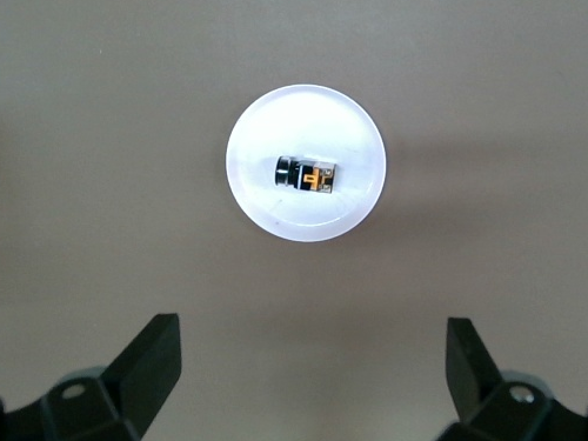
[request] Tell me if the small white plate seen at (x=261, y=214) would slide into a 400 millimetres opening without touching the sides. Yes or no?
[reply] yes
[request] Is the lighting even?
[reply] No, the surface has soft shadows and brighter patches, and it gets darker toward some edges.
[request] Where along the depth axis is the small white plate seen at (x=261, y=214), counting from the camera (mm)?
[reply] Seen from the camera, the small white plate seen at (x=261, y=214) lies at a depth of 549 millimetres.
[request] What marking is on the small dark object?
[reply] It has an orange patch with dark markings near one end.
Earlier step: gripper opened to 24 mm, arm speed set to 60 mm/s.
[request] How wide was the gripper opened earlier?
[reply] The gripper was opened to 24 mm.
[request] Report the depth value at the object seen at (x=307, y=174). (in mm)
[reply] The range from the camera to the object seen at (x=307, y=174) is 510 millimetres.
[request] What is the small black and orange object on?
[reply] A round white dish.
